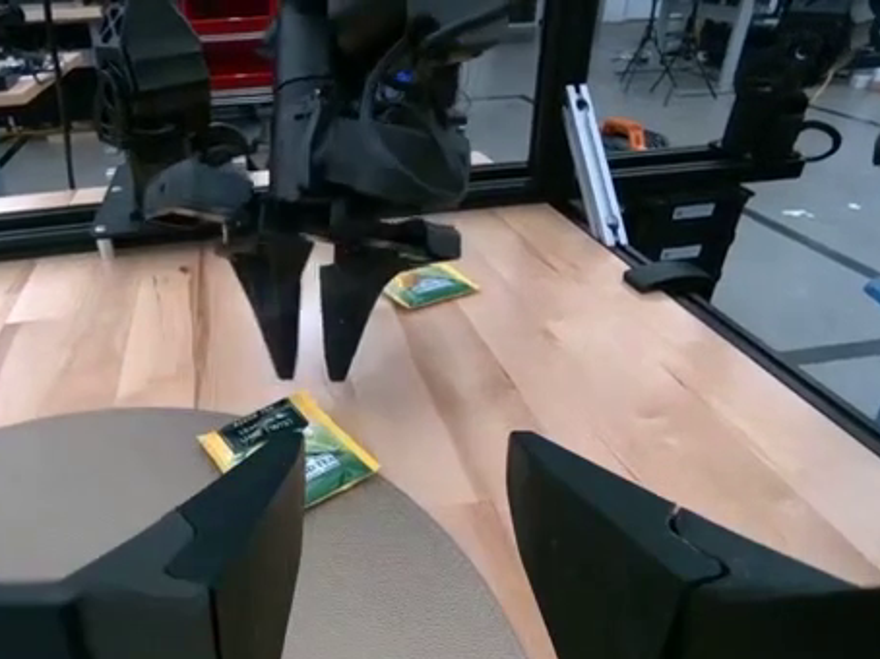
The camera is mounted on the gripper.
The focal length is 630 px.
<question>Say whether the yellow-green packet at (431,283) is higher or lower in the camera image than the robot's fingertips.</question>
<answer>higher</answer>
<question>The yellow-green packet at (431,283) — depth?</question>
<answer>roughly 46.7 centimetres</answer>
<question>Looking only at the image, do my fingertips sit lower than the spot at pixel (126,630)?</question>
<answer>no</answer>
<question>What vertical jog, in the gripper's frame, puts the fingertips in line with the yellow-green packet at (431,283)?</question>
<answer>down: 5.5 centimetres</answer>
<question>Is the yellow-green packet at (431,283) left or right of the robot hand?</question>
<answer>right</answer>
